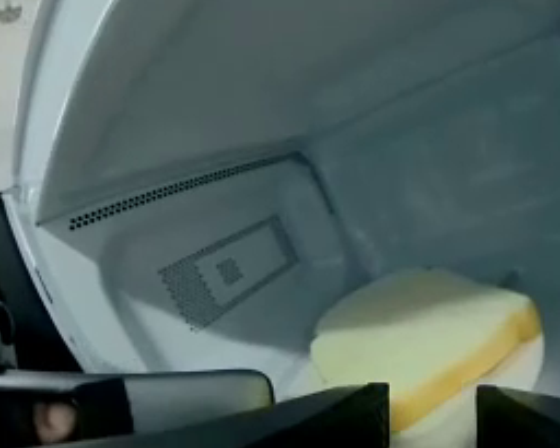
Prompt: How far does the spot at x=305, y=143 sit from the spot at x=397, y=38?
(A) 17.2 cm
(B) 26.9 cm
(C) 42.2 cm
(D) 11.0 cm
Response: A

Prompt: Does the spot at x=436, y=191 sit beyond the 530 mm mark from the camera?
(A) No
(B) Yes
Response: A

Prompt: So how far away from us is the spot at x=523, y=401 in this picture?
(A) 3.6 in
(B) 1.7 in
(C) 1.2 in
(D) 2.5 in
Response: D

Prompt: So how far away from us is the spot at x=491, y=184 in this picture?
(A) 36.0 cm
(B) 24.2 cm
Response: B

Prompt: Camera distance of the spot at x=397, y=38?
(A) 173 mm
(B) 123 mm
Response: A

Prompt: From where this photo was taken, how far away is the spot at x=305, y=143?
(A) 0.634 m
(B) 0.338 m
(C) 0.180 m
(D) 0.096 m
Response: B

